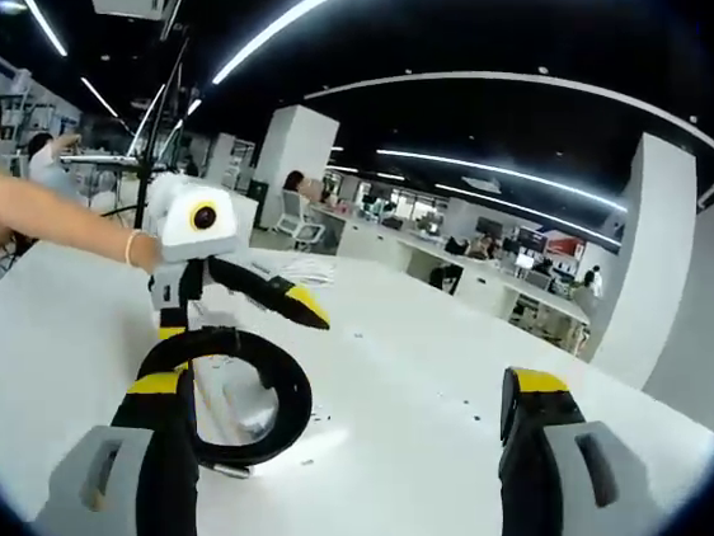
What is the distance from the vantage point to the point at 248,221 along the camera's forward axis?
6.966 feet

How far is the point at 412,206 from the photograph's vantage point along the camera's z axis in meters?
4.931

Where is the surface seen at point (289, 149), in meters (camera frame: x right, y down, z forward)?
(-1.176, -2.067, 4.252)

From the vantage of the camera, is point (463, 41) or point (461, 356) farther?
point (463, 41)

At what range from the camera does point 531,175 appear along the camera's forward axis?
11.881ft

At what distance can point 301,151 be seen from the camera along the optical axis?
14.370 ft

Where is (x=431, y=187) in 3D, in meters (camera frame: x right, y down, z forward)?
(1.490, -1.595, 5.045)

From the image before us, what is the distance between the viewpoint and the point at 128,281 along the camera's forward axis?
32.6 centimetres

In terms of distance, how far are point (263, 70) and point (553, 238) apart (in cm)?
586.9

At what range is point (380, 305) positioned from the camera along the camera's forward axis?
24.26 inches

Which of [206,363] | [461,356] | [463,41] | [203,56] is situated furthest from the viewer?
[203,56]

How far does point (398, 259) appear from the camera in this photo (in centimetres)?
278.8

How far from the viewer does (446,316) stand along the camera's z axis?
674 mm

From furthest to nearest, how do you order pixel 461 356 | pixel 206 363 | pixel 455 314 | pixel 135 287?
pixel 455 314
pixel 461 356
pixel 135 287
pixel 206 363

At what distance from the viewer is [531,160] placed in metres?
3.286

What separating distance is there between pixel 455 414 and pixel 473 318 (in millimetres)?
503

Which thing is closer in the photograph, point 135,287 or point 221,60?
point 135,287

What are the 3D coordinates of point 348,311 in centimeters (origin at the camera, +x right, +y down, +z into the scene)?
(-1.6, 8.5, 51.9)

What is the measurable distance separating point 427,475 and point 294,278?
44.5 cm

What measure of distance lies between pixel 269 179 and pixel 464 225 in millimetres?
3671

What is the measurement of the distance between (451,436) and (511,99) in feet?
11.070

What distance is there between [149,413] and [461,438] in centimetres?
29.7

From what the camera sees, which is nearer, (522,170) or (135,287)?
(135,287)
